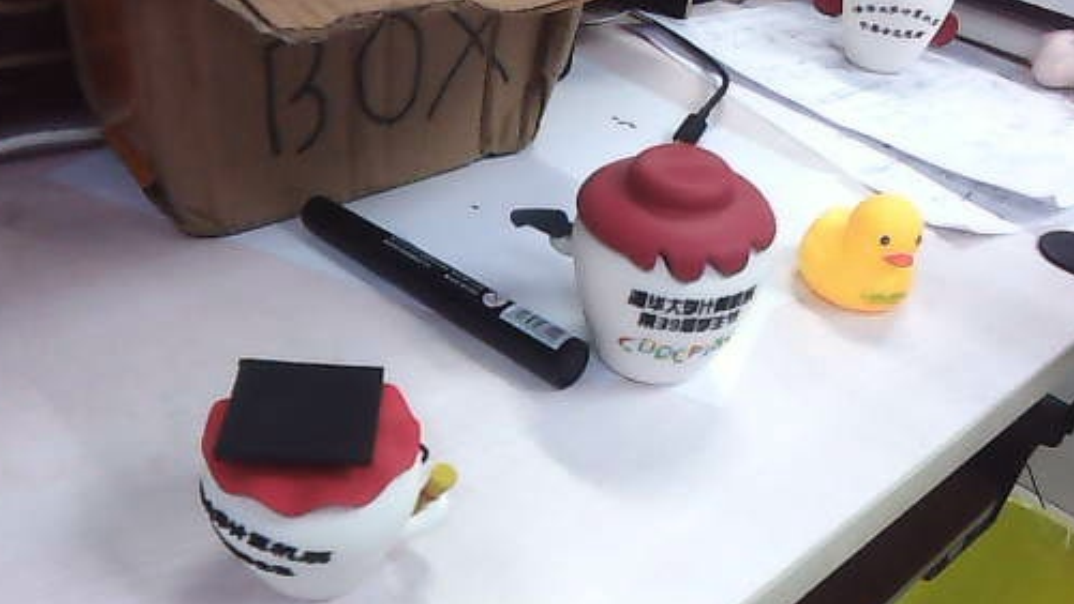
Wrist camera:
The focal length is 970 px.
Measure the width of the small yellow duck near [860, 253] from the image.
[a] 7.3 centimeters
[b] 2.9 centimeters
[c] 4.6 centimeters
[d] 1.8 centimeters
[c]

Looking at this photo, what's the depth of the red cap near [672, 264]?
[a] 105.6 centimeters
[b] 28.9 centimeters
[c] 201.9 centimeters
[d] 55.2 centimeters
[b]

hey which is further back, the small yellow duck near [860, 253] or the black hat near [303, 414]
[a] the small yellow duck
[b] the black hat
[a]

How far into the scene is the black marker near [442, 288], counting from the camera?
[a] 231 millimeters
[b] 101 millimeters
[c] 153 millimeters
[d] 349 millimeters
[d]

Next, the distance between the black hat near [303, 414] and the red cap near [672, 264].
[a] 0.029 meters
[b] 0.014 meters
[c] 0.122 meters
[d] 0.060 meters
[c]

